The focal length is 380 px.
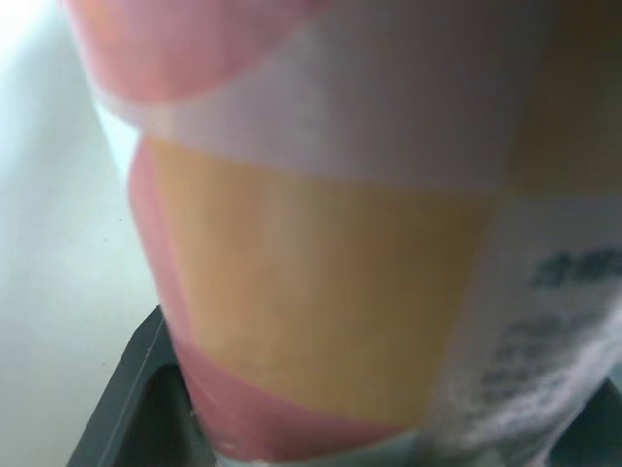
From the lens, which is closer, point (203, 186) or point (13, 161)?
point (203, 186)

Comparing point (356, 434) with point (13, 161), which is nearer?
point (356, 434)

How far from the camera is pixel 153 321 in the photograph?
2.85 inches

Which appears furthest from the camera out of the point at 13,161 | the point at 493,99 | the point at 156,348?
the point at 13,161

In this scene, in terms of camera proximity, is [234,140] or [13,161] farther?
[13,161]

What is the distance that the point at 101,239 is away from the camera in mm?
124

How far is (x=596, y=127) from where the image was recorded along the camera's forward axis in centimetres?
4.6

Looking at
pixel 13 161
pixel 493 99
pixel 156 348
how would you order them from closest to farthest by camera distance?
pixel 493 99
pixel 156 348
pixel 13 161

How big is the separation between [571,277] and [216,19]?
2.33 inches

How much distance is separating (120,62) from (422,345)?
62 mm

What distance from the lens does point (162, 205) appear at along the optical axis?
0.196 feet

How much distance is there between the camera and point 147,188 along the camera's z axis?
2.44 inches

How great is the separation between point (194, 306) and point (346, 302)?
25 mm

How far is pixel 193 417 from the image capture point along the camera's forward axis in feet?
0.227

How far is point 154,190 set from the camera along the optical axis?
0.060m

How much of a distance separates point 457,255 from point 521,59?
2.4cm

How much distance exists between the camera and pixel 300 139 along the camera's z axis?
0.157 feet

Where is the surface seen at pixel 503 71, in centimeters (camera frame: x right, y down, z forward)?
(2.2, -1.9, 4.4)

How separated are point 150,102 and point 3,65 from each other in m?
0.143

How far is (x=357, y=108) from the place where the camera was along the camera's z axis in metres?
0.046

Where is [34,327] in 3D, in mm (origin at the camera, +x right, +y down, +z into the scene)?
(-83, 28, 112)

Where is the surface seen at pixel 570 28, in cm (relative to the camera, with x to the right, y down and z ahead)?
(2.9, -2.3, 4.3)
